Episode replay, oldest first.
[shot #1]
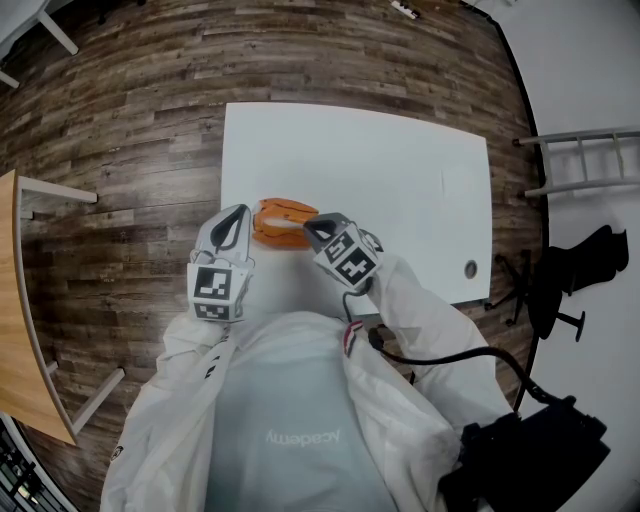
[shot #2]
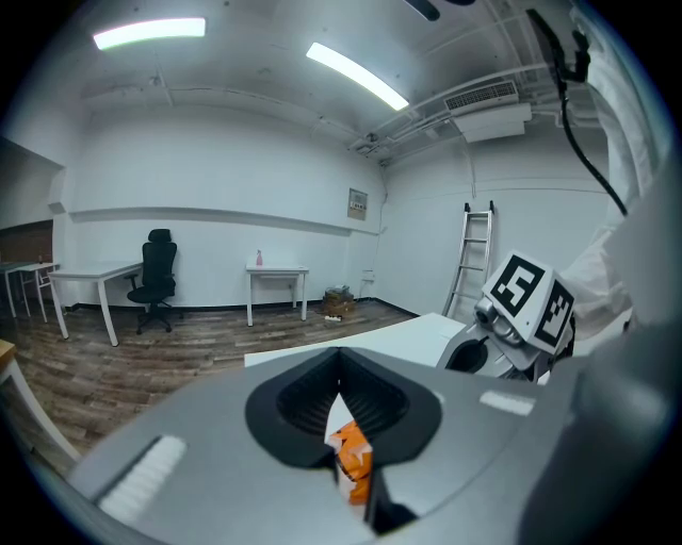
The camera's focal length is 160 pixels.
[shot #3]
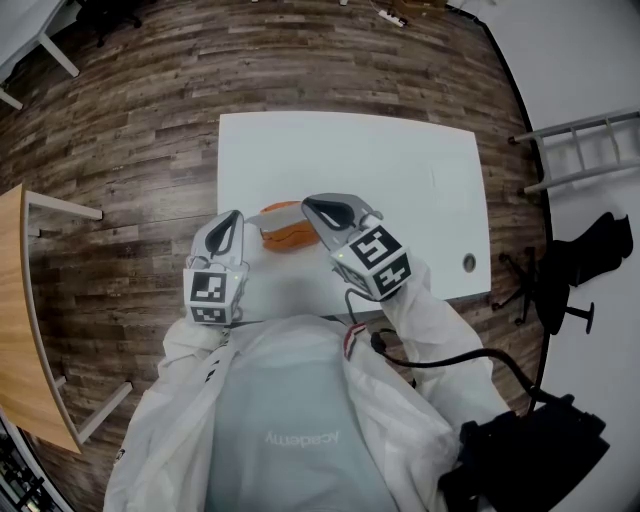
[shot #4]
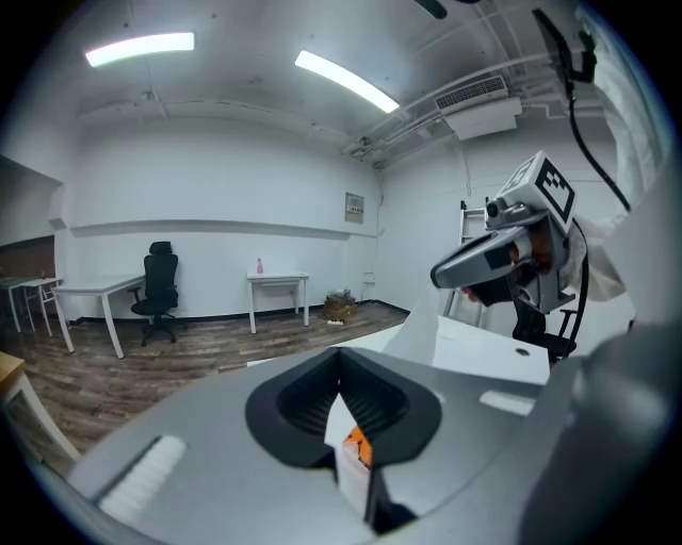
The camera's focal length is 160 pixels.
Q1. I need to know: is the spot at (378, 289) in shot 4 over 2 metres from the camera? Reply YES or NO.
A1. YES.

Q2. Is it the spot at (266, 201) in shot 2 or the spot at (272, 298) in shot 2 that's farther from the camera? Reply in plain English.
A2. Of the spot at (266, 201) in shot 2 and the spot at (272, 298) in shot 2, the more distant from the viewpoint is the spot at (272, 298) in shot 2.

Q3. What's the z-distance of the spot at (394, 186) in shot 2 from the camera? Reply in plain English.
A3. The spot at (394, 186) in shot 2 has a depth from the camera of 2.60 metres.

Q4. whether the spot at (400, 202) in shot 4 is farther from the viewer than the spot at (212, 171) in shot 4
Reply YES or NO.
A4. YES.

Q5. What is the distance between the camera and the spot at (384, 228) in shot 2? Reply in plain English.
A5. The estimated depth of the spot at (384, 228) in shot 2 from the camera is 2.86 metres.

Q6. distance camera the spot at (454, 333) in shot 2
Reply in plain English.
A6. In camera coordinates, the spot at (454, 333) in shot 2 has a depth of 0.53 metres.

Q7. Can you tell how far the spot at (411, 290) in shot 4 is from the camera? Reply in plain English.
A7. Relative to the camera, the spot at (411, 290) in shot 4 sits at a depth of 2.45 metres.

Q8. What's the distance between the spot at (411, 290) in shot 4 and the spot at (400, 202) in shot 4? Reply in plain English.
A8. In the real scene, the spot at (411, 290) in shot 4 and the spot at (400, 202) in shot 4 are separated by 1.48 metres, point to point.

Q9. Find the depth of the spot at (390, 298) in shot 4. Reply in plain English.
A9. In camera coordinates, the spot at (390, 298) in shot 4 has a depth of 2.81 metres.

